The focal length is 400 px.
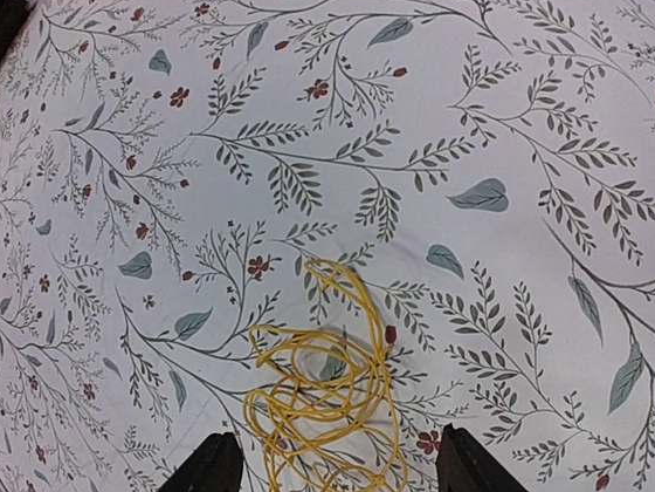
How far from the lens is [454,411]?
190 millimetres

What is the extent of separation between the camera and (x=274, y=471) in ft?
0.69

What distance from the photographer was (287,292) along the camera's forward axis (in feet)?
0.73

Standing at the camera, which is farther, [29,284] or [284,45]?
[29,284]

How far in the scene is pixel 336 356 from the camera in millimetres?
211

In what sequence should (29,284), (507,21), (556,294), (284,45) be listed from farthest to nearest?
(29,284)
(284,45)
(507,21)
(556,294)

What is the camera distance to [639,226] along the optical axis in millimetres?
171

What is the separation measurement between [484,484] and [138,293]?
0.25 m

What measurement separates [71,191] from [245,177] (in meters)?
0.17

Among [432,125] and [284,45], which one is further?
[284,45]

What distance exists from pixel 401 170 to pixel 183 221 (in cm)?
14.2

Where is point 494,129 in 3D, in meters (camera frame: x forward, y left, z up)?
(0.200, -0.092, 0.064)

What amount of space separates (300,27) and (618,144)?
21.3 centimetres

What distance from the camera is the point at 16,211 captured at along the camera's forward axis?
31.6 centimetres

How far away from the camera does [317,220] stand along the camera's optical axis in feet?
0.73

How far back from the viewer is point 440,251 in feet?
0.66

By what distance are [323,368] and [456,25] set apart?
0.22 m

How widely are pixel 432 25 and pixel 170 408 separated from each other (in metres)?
0.30

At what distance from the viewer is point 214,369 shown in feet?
0.76

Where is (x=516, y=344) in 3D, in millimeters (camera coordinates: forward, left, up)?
(185, -97, -51)

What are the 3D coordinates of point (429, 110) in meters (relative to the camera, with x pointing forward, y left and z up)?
(0.212, -0.058, 0.076)

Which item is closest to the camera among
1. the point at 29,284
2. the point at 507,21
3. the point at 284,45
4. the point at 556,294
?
the point at 556,294

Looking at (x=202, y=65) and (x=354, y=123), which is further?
(x=202, y=65)
